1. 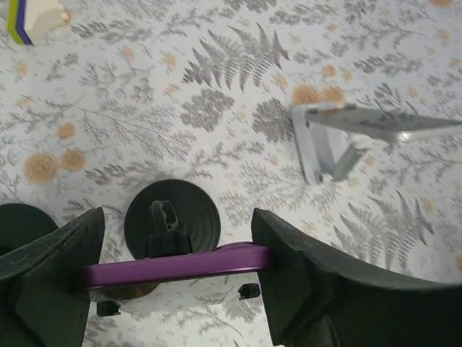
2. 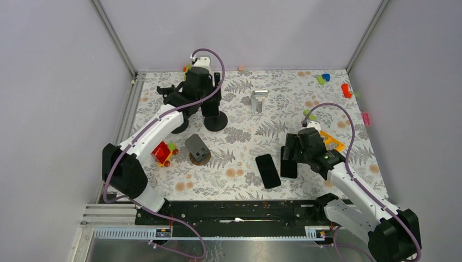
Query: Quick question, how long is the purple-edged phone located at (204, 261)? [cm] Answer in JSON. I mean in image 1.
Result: {"estimate_cm": 6.4}
